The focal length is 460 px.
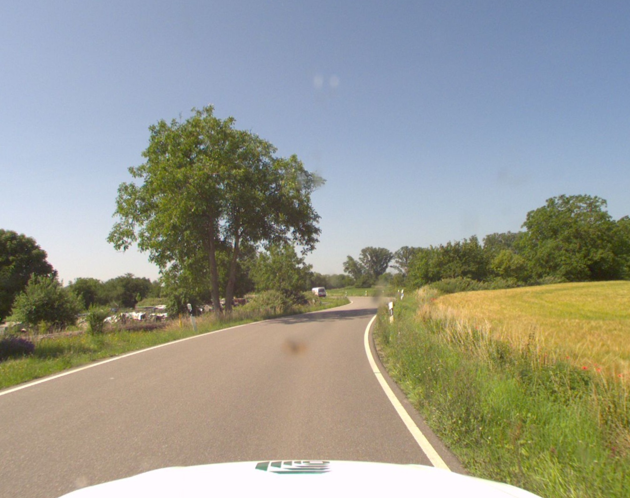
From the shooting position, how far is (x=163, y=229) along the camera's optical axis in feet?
77.3

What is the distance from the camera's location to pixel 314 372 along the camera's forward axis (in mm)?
8250

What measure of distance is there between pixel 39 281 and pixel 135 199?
20.3 m

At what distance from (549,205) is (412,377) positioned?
7687 cm

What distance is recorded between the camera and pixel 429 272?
2401 inches

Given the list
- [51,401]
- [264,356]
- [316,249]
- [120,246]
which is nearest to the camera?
[51,401]

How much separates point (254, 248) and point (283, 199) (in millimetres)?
4554

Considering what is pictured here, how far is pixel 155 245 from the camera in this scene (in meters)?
22.8

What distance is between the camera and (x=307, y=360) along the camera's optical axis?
378 inches

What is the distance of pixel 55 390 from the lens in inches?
256

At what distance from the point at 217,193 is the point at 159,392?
60.2 ft

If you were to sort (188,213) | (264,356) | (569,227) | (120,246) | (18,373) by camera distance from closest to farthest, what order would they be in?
(18,373) < (264,356) < (188,213) < (120,246) < (569,227)

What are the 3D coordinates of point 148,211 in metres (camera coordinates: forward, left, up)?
(27.51, 10.29, 2.21)

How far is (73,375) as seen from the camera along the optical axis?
25.5 ft

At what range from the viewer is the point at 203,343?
12.8m

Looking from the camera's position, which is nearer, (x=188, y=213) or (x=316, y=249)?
(x=188, y=213)

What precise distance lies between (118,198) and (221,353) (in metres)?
17.5

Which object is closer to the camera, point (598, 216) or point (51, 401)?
point (51, 401)

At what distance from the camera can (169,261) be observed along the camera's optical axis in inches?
1102

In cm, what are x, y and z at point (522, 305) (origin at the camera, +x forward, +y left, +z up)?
(2917, -1279, -353)

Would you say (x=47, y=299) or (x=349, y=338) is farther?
(x=47, y=299)

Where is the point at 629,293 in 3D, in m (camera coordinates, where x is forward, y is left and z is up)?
(37.93, -24.80, -3.59)

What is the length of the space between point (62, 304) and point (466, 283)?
41833mm
